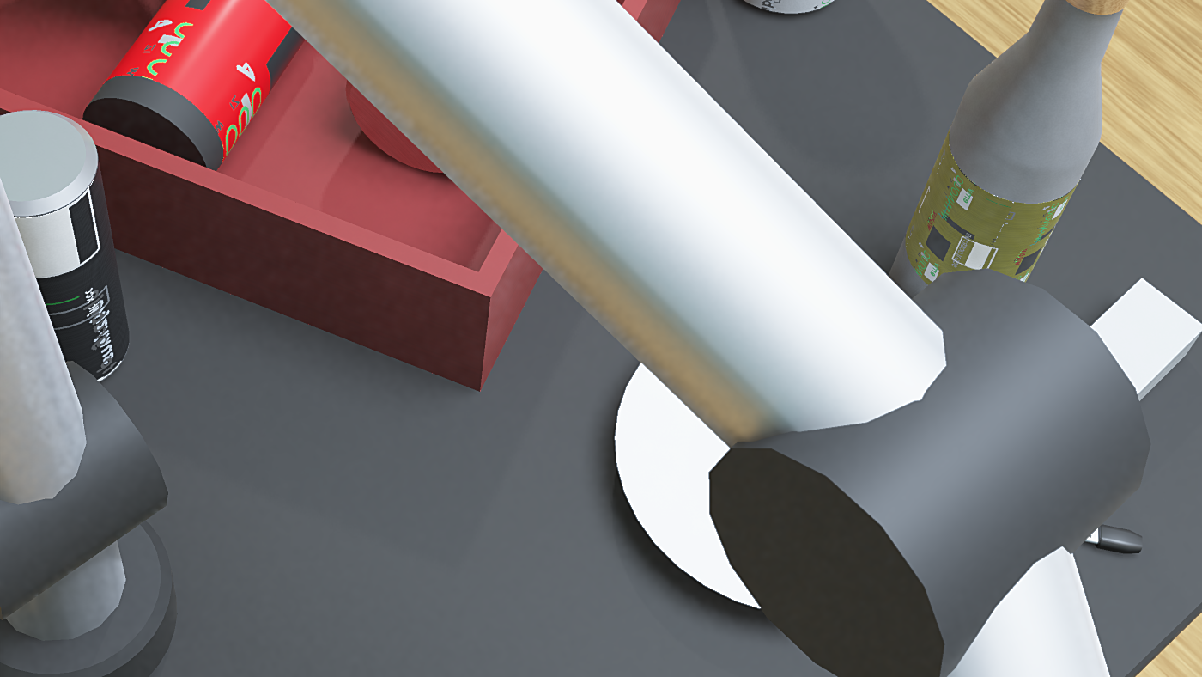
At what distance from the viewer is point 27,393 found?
59.0 centimetres

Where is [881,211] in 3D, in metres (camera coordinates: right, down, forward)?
(0.140, -0.063, 0.916)

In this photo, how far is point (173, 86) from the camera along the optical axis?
2.701ft

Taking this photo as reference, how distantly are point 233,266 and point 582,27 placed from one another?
19.69 inches

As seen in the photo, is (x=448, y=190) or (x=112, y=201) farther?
(x=448, y=190)

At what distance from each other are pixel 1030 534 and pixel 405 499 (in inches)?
18.16

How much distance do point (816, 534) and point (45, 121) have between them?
453 millimetres

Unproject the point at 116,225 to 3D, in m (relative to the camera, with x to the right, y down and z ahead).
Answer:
(-0.221, -0.052, 0.834)

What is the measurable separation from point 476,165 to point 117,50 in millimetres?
607

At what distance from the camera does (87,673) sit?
700mm

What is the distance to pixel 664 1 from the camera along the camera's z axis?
3.049 feet

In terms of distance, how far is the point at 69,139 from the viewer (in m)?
0.715

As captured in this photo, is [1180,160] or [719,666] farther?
[1180,160]

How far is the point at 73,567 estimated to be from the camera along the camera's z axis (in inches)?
25.59

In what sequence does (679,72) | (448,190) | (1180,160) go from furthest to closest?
(1180,160) > (448,190) > (679,72)

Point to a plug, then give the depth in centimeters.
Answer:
[1116,539], 81.5 centimeters

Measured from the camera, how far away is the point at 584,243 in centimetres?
35.9

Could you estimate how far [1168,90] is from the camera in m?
2.165
